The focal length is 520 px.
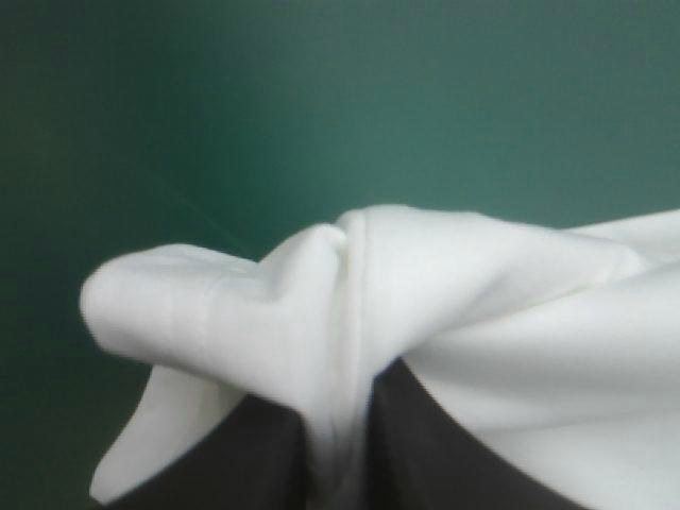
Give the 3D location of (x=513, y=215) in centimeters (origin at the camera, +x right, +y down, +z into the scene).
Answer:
(6.0, -0.5, 17.8)

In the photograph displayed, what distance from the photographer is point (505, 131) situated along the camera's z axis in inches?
7.14

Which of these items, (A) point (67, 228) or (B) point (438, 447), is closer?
(B) point (438, 447)

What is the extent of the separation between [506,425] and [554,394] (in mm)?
16

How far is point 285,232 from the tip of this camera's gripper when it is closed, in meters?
0.07

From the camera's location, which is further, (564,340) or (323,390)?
(564,340)

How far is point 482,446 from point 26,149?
18.5 centimetres

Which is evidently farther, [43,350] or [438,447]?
[43,350]

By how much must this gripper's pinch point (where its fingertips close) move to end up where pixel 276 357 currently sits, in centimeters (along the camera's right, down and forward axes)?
(-1.1, -1.0, -3.2)

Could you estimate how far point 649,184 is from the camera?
0.18 metres

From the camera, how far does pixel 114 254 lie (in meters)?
0.18

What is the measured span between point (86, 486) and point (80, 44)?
15.4 centimetres

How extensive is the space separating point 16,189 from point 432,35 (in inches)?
6.19

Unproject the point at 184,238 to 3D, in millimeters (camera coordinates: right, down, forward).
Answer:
(-53, 3, 183)

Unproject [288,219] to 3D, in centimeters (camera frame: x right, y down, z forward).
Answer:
(-1.6, -0.3, 18.1)

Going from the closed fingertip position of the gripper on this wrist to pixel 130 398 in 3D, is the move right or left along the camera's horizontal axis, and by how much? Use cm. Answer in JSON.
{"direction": "left", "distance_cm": 7.0}

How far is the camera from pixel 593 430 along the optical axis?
150mm

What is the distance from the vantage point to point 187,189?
185 mm

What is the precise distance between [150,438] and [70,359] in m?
0.04

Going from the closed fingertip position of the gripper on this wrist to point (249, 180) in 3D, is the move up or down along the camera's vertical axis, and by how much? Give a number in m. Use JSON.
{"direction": "up", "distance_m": 0.049}

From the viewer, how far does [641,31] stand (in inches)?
7.21

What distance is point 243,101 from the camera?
0.19m

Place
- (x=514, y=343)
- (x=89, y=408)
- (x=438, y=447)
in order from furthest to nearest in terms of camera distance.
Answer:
1. (x=89, y=408)
2. (x=514, y=343)
3. (x=438, y=447)

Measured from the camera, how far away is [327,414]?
0.286 ft

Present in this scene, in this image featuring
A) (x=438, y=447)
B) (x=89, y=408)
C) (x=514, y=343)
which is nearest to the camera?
(x=438, y=447)

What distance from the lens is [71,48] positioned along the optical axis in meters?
0.19
